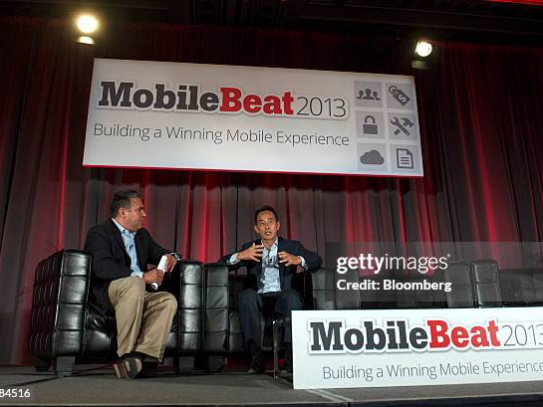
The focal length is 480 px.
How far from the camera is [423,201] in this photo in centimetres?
367

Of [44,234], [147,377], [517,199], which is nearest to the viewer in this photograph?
[147,377]

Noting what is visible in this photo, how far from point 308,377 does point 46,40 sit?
3.34 meters

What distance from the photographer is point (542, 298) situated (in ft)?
7.99

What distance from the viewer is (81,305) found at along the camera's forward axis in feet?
6.60

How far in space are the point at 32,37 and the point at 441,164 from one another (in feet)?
10.7

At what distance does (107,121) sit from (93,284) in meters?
1.47

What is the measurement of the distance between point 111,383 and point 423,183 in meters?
2.83

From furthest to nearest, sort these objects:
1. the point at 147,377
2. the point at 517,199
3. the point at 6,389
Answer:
1. the point at 517,199
2. the point at 147,377
3. the point at 6,389

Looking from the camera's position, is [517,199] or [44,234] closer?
[44,234]

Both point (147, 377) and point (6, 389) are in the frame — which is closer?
point (6, 389)

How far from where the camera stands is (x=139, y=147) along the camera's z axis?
321 centimetres

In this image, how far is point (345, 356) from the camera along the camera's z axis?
1302mm

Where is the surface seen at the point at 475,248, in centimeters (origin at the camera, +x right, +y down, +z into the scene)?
(150, 33, 352)

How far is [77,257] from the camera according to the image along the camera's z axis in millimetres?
2029

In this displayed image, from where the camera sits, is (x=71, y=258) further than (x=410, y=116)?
No

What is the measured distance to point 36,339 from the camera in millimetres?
2174

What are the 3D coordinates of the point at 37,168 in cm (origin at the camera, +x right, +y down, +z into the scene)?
(-163, -24, 331)

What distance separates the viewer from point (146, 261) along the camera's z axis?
2408 millimetres

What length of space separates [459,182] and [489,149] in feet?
1.33

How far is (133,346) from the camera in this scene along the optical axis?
1901mm

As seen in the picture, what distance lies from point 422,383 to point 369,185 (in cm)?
244

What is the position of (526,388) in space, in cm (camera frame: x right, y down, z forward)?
(67, 49, 126)
